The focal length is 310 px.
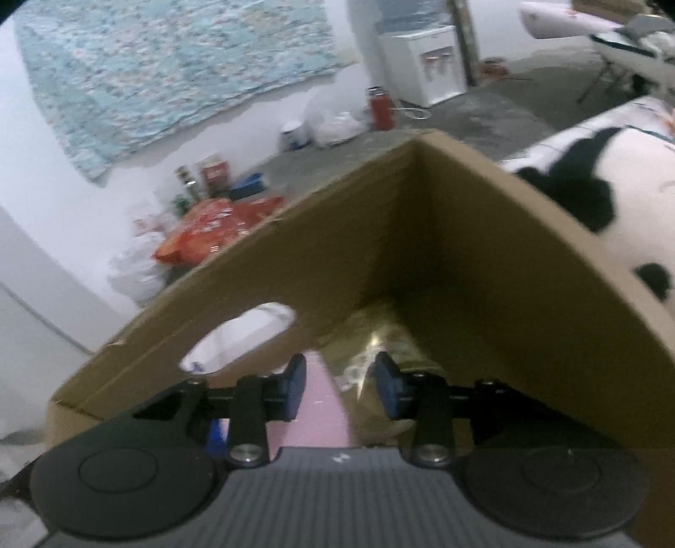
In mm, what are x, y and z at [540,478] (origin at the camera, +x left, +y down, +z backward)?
(-39, 37, -44)

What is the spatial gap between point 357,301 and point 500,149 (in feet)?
3.343

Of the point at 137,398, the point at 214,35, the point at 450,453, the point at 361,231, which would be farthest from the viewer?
the point at 214,35

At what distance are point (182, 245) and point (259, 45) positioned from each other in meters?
0.887

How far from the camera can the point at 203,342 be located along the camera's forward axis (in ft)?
0.540

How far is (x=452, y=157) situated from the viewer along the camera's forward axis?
0.107 m

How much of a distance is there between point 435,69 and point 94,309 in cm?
168.3

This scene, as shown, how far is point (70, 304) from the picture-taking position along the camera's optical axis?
83.4cm

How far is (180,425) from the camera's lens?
0.065m

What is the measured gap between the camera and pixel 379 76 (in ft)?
4.162

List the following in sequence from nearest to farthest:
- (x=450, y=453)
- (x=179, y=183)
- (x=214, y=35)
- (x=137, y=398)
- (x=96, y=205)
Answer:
1. (x=450, y=453)
2. (x=137, y=398)
3. (x=214, y=35)
4. (x=96, y=205)
5. (x=179, y=183)

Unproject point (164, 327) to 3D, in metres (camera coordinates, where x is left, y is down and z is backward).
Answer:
(0.093, 0.021, -0.147)

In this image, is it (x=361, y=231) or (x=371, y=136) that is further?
(x=371, y=136)

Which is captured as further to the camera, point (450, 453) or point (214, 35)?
point (214, 35)

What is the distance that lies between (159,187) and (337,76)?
3.175ft

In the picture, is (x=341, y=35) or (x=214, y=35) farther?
(x=341, y=35)

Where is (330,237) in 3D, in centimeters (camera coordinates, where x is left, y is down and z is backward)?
(0.4, -2.3, -14.6)

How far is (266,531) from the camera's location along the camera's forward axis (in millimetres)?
37

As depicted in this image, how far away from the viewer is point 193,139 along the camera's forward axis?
3.877 ft

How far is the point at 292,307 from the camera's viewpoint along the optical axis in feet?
0.557

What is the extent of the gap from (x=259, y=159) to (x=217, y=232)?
629 millimetres

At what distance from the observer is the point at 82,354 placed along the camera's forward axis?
37.06 inches

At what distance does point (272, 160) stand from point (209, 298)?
1.367 metres
